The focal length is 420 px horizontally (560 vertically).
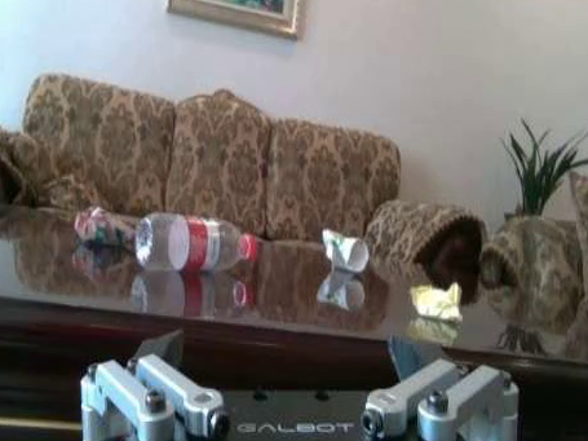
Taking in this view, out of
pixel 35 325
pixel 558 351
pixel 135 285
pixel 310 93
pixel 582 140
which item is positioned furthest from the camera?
pixel 582 140

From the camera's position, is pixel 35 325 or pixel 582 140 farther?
pixel 582 140

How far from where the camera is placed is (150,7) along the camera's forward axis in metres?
2.470

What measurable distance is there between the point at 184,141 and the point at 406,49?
5.047 ft

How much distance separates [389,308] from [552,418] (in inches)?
8.73

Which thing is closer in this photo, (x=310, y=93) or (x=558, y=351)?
(x=558, y=351)

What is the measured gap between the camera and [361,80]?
275.4 centimetres

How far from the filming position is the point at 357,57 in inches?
108.03

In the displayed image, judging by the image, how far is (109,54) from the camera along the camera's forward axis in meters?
2.427

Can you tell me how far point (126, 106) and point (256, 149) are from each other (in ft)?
2.391

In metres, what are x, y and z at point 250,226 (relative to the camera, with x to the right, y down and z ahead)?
(-0.237, 0.022, 2.246)

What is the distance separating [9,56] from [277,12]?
1.611 m

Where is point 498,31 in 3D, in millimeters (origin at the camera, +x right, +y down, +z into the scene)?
(1381, -966, 2934)

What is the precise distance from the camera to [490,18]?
2918 mm

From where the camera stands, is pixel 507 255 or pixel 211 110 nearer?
pixel 507 255

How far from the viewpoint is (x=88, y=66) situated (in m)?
2.402

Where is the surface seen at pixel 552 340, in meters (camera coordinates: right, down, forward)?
(0.375, 0.130, 0.644)

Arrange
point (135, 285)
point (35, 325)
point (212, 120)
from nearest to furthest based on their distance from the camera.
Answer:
1. point (35, 325)
2. point (135, 285)
3. point (212, 120)

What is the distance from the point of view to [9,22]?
2.300 meters

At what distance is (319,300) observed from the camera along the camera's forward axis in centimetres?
61.8

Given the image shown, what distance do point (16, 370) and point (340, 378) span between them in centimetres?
34.8

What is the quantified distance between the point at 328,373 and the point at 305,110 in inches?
90.54

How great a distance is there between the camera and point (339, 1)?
8.878ft
